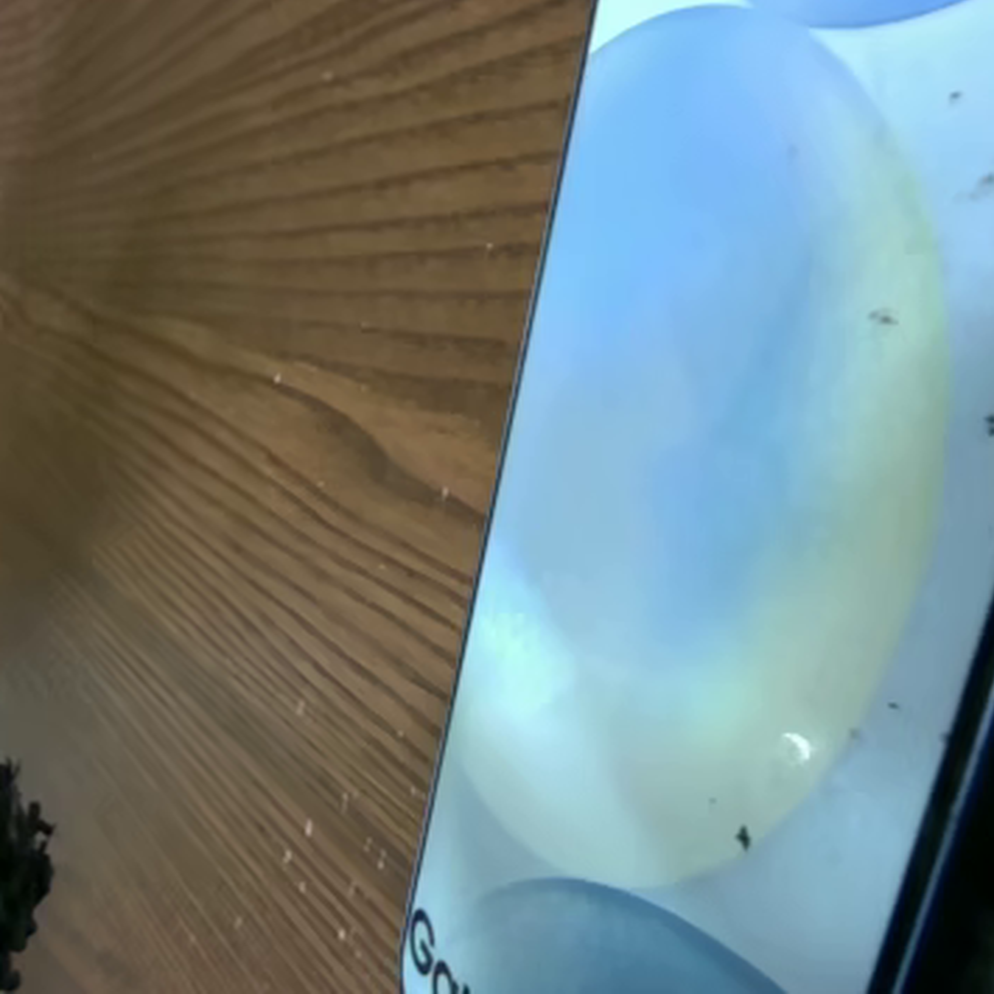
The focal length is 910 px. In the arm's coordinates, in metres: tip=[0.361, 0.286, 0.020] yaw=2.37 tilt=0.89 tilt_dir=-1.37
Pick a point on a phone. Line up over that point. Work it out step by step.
Phone: pixel (889, 183)
Where the gripper would land: (633, 755)
Gap right in the picture ≈ 0.037 m
Gap up in the picture ≈ 0.064 m
Picture right, in the arm's axes = (cos(yaw), sin(yaw)) = (cos(2.37), sin(2.37)) = (-0.717, 0.697)
Picture up, in the arm's axes = (-sin(yaw), cos(yaw)) = (-0.697, -0.717)
Move = gap right · picture right + gap up · picture up = 0.037 · (-0.717, 0.697) + 0.064 · (-0.697, -0.717) = (-0.071, -0.020) m
Target = tip + move = (0.361, 0.286) + (-0.071, -0.020) = (0.290, 0.266) m
Length of the move = √((-0.071)² + (-0.020)²) = 0.074 m
Lined up before moving (within 0.02 m)? 0.074 ≥ 0.02, so no
